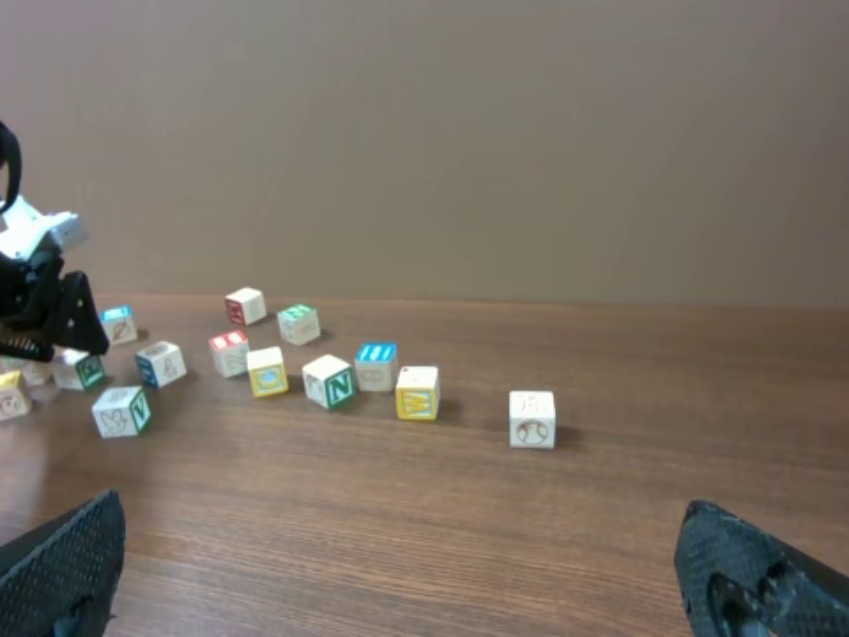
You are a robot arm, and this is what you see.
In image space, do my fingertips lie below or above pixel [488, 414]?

Below

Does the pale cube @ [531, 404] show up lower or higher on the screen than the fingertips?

Higher

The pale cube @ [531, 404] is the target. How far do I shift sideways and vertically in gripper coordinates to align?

Right by 8.8 centimetres; down by 14.9 centimetres

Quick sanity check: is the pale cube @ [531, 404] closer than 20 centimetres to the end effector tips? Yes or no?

No

